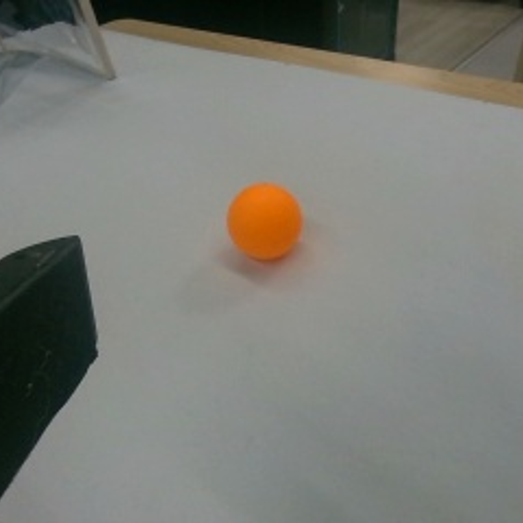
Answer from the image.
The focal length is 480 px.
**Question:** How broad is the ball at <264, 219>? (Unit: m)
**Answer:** ~0.038 metres

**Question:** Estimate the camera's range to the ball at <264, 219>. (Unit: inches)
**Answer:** ~9.4 inches

